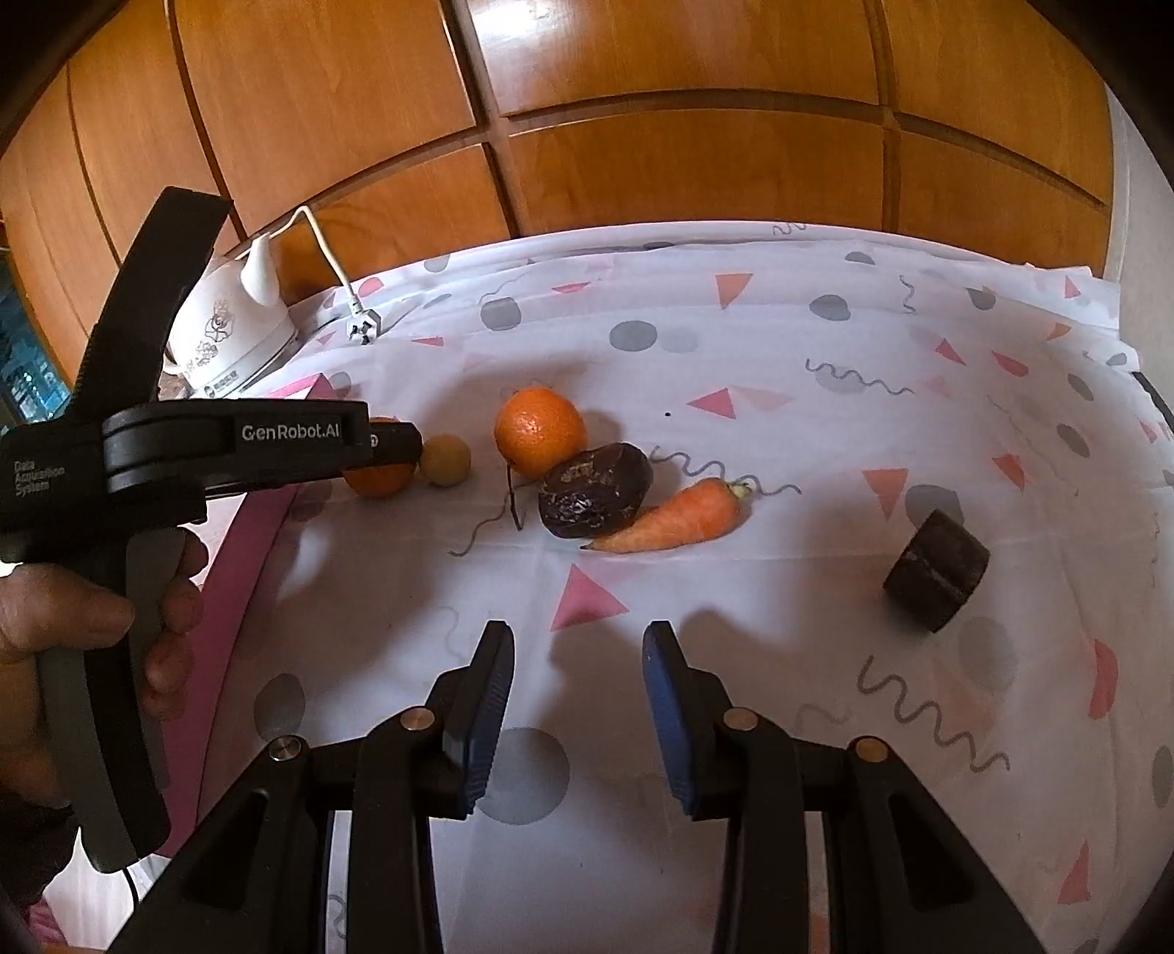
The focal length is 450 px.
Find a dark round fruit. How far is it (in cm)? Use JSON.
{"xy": [593, 494], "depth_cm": 15.8}
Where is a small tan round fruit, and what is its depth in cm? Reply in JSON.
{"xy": [446, 459], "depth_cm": 20.0}
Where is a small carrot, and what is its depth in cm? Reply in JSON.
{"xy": [703, 511], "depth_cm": 15.4}
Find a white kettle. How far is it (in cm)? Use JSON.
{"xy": [234, 323], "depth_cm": 34.6}
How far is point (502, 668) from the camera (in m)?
0.105
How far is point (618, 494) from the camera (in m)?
0.156
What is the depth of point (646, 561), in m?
0.163
